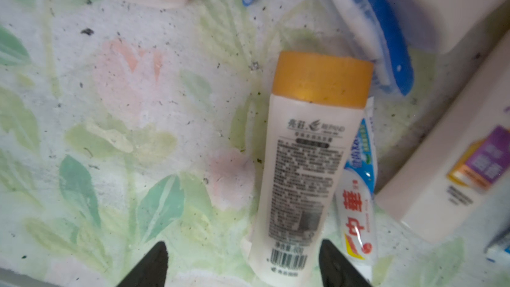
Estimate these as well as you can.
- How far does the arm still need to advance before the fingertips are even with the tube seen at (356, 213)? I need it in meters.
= 0.022
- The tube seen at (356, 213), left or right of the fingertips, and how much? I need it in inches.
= right by 2.5
